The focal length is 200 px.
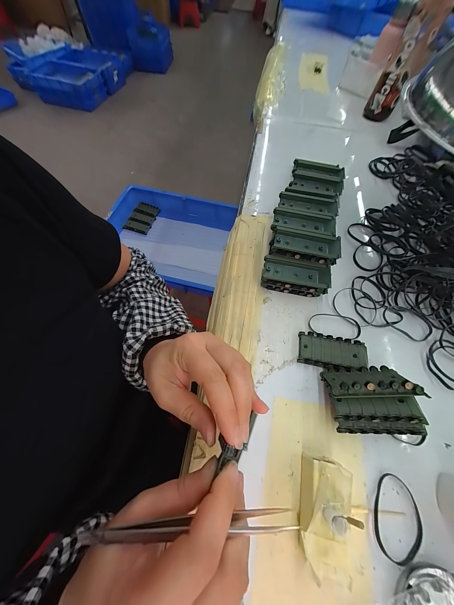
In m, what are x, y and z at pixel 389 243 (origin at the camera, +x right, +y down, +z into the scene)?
(0.308, -0.113, 0.384)

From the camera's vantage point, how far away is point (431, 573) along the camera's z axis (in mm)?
193

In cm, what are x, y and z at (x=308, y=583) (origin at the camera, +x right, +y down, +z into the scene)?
(7.6, 26.2, 18.9)

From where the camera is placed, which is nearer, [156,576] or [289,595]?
[156,576]

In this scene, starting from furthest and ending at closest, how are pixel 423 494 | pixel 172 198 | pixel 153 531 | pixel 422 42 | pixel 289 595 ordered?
pixel 172 198, pixel 422 42, pixel 423 494, pixel 289 595, pixel 153 531

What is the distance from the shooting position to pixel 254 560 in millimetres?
194

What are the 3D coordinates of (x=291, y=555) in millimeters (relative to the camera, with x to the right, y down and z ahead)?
(62, 245, 197)

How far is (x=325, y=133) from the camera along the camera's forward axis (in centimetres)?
57.2

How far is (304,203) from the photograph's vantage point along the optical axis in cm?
35.4

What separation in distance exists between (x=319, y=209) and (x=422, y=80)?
0.540 ft

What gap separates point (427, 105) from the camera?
0.24m

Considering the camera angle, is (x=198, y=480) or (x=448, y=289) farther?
(x=448, y=289)

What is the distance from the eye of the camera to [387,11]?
92.2 cm

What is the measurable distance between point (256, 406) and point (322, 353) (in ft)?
0.49

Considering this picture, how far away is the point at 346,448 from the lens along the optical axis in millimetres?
236

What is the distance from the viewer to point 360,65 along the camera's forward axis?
0.62 m

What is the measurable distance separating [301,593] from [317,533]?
0.06 m

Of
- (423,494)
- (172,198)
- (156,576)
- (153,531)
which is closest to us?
(156,576)

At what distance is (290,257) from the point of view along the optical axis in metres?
0.31

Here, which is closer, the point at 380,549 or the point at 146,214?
the point at 380,549

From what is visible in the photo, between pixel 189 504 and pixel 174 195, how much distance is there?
822 mm

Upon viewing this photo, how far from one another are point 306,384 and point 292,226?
0.24m

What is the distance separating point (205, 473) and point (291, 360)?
7.25 inches
